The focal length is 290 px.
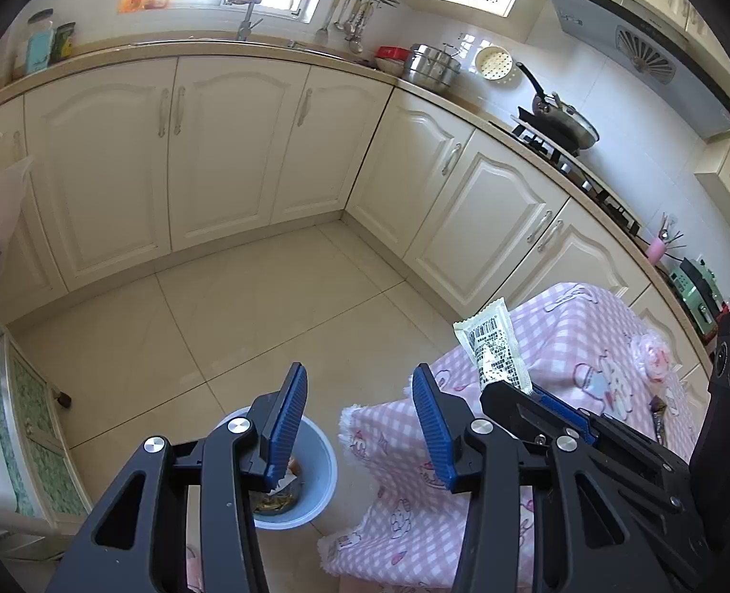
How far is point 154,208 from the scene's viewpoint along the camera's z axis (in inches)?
27.68

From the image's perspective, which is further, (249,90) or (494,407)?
(249,90)

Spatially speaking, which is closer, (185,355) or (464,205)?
(185,355)

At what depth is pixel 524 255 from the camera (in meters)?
0.92

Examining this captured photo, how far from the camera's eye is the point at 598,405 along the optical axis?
0.559 ft

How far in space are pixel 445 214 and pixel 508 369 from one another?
104.4cm

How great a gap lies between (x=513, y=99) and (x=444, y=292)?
42.47 inches

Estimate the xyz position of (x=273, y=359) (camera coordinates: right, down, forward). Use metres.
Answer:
(-0.279, 0.192, 0.866)

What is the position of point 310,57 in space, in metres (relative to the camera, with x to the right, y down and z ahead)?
(-0.162, -0.728, 0.672)

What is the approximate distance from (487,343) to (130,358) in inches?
36.47

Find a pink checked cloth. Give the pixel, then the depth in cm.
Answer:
(574, 349), 21.9 cm

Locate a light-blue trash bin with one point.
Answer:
[318,469]

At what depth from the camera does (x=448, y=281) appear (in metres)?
1.18

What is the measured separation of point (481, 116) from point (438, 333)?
3.646 feet

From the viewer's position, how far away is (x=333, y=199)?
1.32m

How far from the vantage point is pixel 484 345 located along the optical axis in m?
0.15

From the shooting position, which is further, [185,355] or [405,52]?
[405,52]

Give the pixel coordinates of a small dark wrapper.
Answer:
(660, 411)

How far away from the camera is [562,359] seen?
21.5 cm

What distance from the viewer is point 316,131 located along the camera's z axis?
93.9 centimetres
